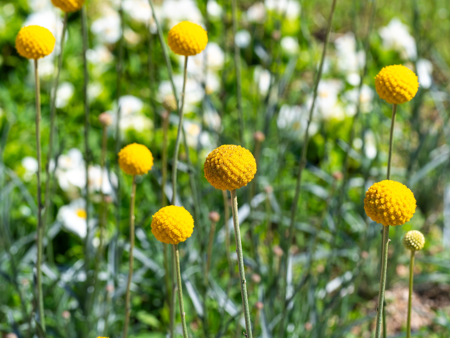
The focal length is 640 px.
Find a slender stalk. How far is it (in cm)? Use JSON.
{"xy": [38, 199], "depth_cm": 42.9}
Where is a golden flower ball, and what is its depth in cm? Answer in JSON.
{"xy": [229, 167], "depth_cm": 32.7}
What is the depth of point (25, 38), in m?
0.390
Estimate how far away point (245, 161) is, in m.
0.331
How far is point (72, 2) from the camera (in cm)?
41.2
